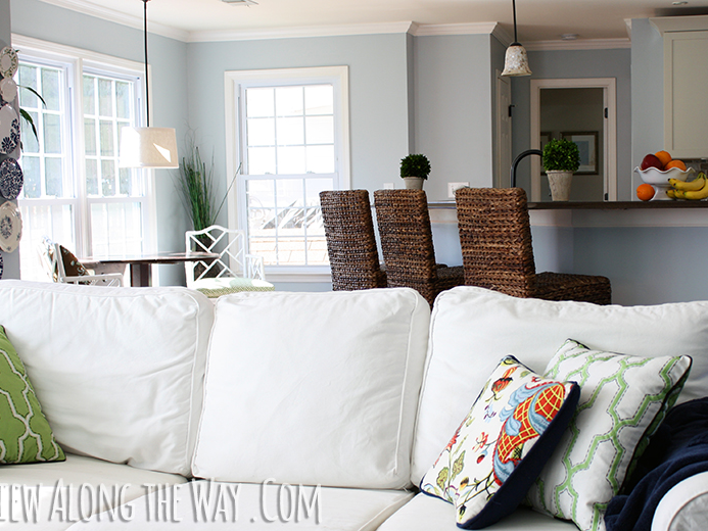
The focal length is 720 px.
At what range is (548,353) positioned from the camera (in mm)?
1687

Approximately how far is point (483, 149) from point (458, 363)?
4.81 metres

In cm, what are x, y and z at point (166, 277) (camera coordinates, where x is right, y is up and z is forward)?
(-164, -10, 632)

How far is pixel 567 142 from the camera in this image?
3707mm

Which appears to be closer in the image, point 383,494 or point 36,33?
point 383,494

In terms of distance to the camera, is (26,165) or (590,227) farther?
(26,165)

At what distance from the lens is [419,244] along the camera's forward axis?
367 cm

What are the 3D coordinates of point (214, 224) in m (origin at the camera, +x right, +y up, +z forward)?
(-1.29, 0.38, 6.66)

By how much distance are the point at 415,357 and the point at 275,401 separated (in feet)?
1.22

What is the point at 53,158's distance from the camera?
5.17 metres

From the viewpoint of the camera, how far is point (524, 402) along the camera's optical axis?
143 cm

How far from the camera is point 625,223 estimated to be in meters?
3.56

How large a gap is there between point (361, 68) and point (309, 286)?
1984 millimetres

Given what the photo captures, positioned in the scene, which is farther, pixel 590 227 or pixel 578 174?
pixel 578 174

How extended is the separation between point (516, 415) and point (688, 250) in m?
2.39

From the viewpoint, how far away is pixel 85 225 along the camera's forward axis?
17.9 ft

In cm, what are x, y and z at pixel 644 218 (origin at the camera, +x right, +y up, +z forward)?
(142, 23, 350)

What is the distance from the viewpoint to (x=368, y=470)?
175cm

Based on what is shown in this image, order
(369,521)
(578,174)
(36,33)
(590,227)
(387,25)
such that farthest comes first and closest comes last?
(578,174)
(387,25)
(36,33)
(590,227)
(369,521)

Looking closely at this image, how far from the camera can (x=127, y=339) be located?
199 centimetres

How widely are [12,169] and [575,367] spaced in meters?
3.20

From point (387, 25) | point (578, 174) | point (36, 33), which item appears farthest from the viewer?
point (578, 174)

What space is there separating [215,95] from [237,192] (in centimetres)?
90
